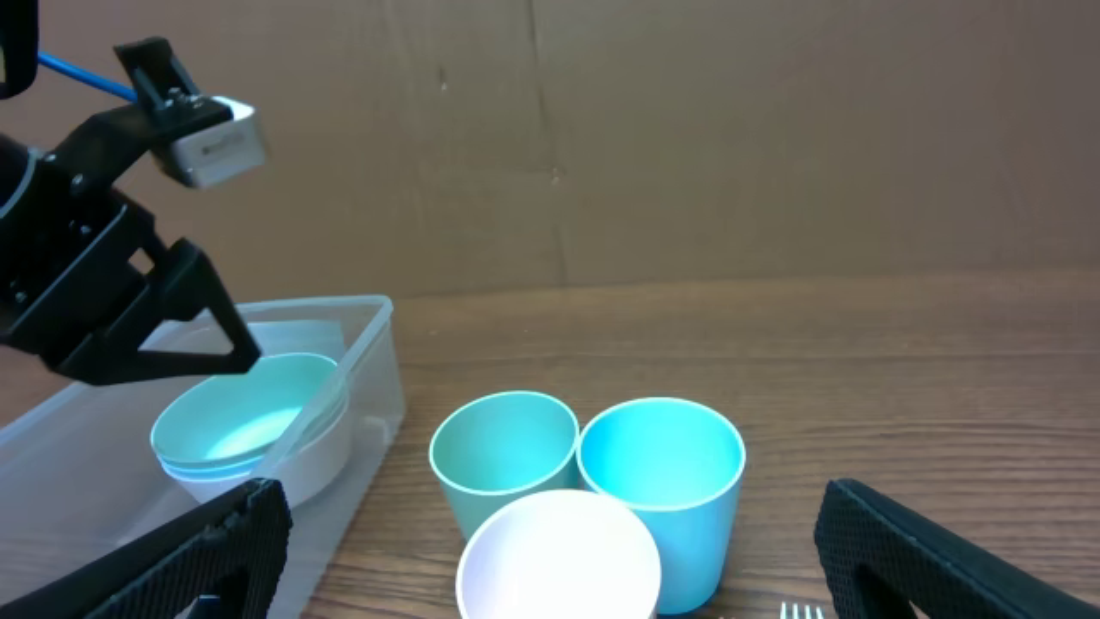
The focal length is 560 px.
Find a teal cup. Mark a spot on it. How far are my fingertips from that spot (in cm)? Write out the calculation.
Where the fingertips would meet: at (543, 512), depth ≈ 9.5 cm
Teal cup: at (662, 456), depth ≈ 29.6 cm
Ahead = object depth − fingertip depth = 29.6 − 9.5 = 20.1 cm
Right of the fingertips ≈ 6.3 cm
Down from the fingertips ≈ 4.4 cm
Distance = √(ahead² + right² + down²) = √(20.1² + 6.3² + 4.4²) = 21.5 cm
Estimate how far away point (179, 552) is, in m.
0.069
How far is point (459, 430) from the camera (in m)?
0.301
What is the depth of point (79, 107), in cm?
62.5
